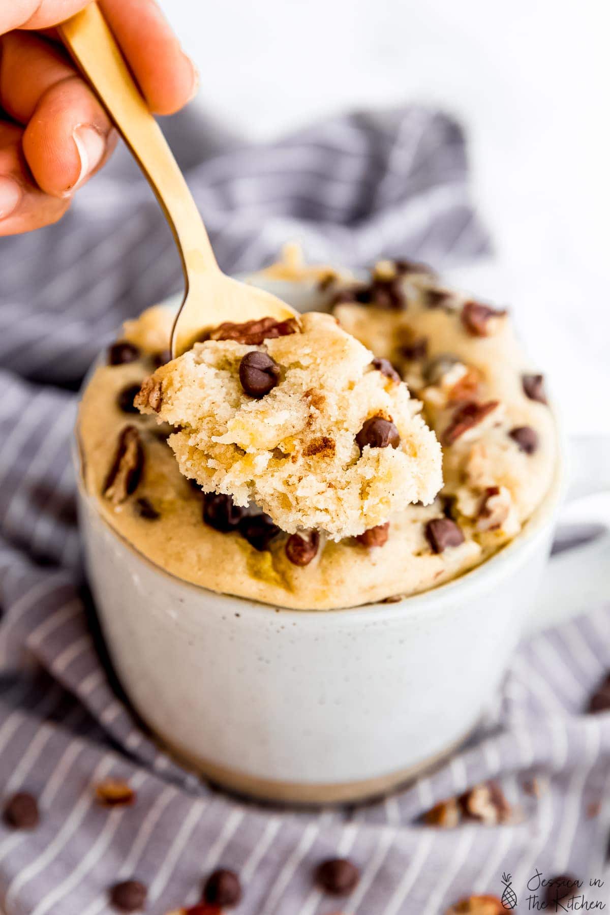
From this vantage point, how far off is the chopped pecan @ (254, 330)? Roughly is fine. The estimated depth of the chopped pecan @ (254, 330) from the camera is 27 centimeters.
